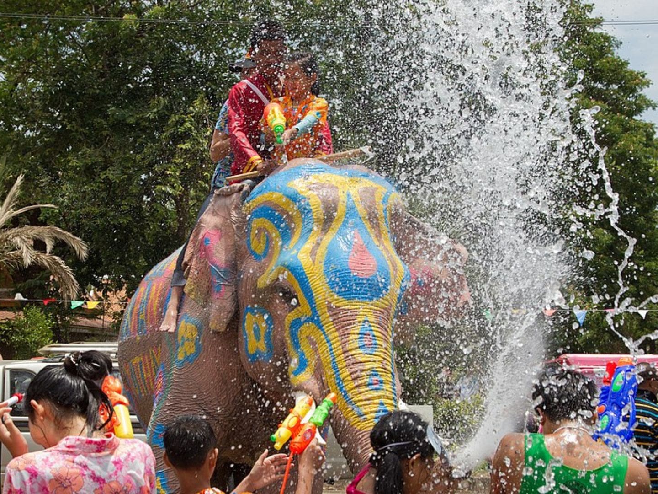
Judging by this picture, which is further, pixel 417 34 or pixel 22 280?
pixel 22 280

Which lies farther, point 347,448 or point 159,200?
point 159,200

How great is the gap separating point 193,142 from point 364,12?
370 centimetres

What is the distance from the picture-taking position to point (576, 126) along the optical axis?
57.2ft

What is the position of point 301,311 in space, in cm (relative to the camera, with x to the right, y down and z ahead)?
(-15, 35, 534)

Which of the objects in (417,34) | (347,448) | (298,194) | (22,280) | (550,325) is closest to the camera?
(347,448)

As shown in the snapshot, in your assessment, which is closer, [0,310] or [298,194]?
[298,194]

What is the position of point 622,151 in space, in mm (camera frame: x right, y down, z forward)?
(5509, -1792, 18865)

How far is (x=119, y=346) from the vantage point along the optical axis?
26.7 ft

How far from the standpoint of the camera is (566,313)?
699 inches

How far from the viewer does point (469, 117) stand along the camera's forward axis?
12.8m

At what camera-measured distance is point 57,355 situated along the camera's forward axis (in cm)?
1200

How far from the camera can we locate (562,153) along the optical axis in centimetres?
1642

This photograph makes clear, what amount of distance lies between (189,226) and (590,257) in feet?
36.4

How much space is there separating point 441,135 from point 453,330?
2.58 m

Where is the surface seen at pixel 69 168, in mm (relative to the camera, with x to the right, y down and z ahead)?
(-4815, -1453, 18179)

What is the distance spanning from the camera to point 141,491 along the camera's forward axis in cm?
347

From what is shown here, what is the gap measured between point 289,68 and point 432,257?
1.61 metres

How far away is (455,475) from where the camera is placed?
4.40 metres

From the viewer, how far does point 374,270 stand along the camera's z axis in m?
5.33

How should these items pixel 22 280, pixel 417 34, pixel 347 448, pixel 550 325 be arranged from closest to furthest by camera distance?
pixel 347 448
pixel 417 34
pixel 550 325
pixel 22 280

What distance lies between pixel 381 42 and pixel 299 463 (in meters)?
14.2

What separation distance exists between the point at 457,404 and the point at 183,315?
25.8 ft
